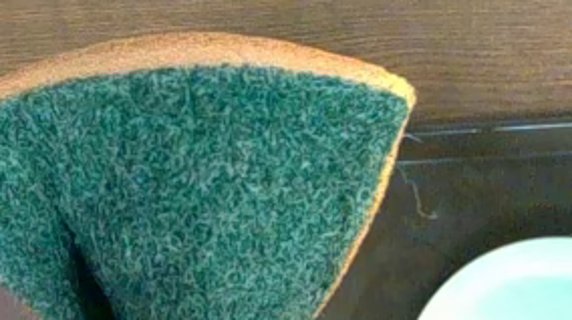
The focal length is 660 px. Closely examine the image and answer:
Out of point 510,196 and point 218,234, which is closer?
point 218,234

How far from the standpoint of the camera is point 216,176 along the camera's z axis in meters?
0.070

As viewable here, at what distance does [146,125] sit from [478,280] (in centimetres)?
30.0

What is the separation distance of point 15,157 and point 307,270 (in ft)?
0.116

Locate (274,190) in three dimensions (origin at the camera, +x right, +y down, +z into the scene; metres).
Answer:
(-0.001, 0.003, 0.072)

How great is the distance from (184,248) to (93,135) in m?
0.016

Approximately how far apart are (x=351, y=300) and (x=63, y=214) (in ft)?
0.894

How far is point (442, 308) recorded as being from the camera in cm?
33.2

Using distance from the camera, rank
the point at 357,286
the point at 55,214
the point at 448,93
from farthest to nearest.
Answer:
the point at 448,93 → the point at 357,286 → the point at 55,214

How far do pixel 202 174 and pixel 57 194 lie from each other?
17 millimetres

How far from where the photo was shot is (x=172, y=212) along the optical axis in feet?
0.231

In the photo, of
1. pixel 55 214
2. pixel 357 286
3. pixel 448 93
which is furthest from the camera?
pixel 448 93

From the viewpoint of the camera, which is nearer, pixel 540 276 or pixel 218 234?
pixel 218 234

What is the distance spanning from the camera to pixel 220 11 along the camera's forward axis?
0.378 metres

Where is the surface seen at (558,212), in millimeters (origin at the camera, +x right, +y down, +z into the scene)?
(144, 28, 375)

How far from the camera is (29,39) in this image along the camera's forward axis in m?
0.345

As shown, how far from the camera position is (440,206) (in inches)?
14.20

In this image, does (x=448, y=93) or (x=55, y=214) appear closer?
(x=55, y=214)

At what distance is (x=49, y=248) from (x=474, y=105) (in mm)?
346

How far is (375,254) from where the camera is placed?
342mm

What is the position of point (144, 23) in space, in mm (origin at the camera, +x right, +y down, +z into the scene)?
(-81, -78, 363)

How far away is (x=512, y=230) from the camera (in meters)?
0.365

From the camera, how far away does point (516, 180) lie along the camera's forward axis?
1.236 ft
